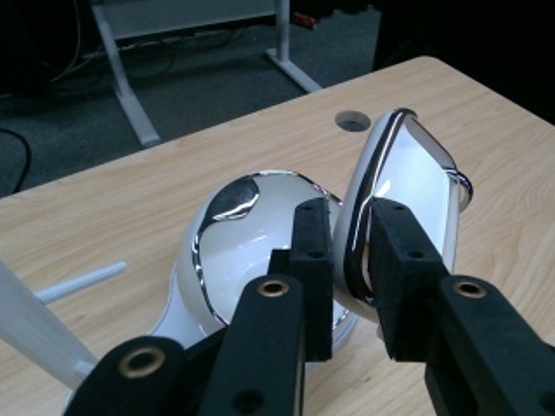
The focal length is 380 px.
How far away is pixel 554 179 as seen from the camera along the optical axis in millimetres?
437

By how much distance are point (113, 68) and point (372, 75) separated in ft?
3.935

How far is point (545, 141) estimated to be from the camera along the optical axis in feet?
1.596

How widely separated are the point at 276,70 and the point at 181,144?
1.474m

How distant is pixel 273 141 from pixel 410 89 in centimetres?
24.8

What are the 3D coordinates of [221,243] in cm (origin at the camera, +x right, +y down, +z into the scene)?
(-4.2, 2.7, 28.9)

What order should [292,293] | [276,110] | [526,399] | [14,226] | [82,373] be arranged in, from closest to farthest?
[526,399] → [292,293] → [82,373] → [14,226] → [276,110]

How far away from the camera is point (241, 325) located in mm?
62

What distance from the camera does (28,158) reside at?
1395mm

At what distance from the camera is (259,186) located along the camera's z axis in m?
0.282

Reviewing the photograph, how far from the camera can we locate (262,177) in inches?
11.12

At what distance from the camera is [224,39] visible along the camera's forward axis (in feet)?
6.607

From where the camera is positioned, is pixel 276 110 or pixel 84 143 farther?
pixel 84 143

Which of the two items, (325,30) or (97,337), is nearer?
(97,337)

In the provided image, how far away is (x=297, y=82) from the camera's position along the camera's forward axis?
5.644ft

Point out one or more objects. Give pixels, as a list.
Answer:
- white hinged mirror lid (408, 184)

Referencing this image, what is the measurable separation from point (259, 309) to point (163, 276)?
30.4 centimetres

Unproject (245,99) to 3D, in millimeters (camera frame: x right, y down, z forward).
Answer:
(-134, -467, 1640)
